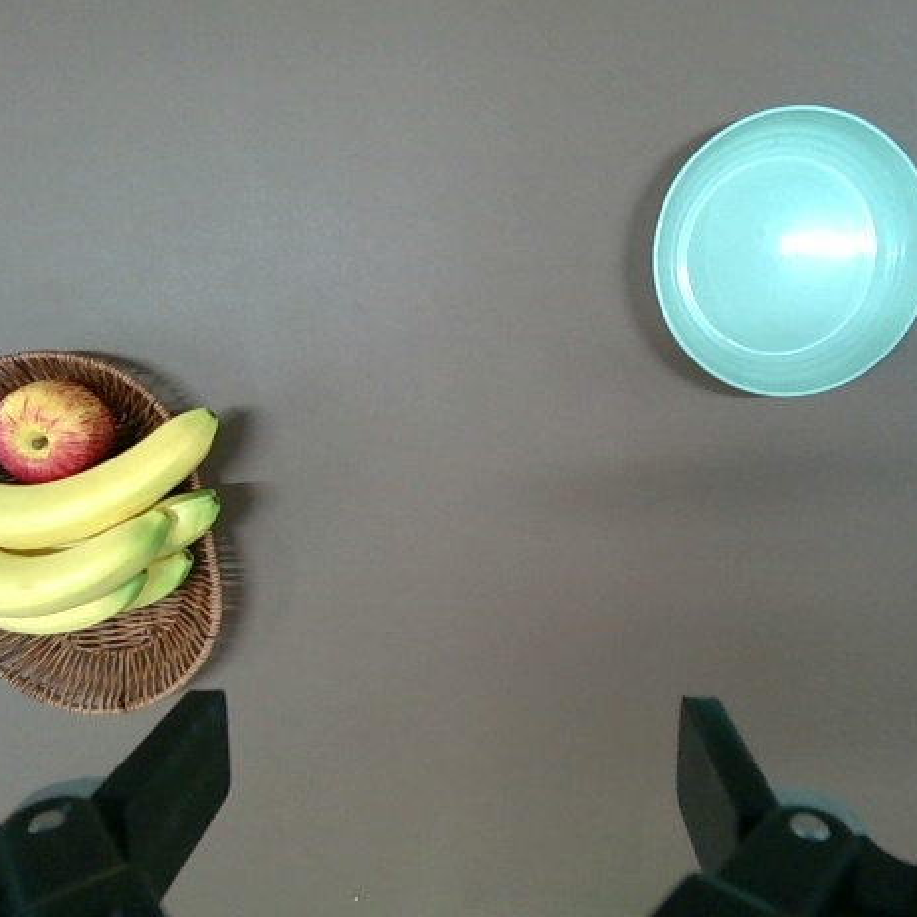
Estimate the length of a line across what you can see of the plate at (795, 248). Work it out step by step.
Real size ≈ 19.8 cm
Edges: (794, 105), (794, 395)
Size in the image = 395 − 105 = 290 px
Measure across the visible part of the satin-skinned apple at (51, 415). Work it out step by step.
Real size ≈ 6.6 cm
Edges: (51, 381), (51, 480)
Size in the image = 480 − 381 = 99 px
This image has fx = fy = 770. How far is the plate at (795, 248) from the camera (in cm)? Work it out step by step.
Depth = focal length × real size ÷ size in the image = 770 × 19.8 ÷ 290 = 52.6 cm
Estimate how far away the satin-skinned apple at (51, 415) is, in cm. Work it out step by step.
Depth = focal length × real size ÷ size in the image = 770 × 6.6 ÷ 99 = 51.3 cm
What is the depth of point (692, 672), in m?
0.617
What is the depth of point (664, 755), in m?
0.631
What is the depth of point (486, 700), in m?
0.620
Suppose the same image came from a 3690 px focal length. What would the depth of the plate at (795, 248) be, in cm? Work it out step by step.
Depth = focal length × real size ÷ size in the image = 3690 × 19.8 ÷ 290 = 251.9 cm
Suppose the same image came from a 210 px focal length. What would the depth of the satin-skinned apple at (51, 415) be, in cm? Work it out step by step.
Depth = focal length × real size ÷ size in the image = 210 × 6.6 ÷ 99 = 14.0 cm
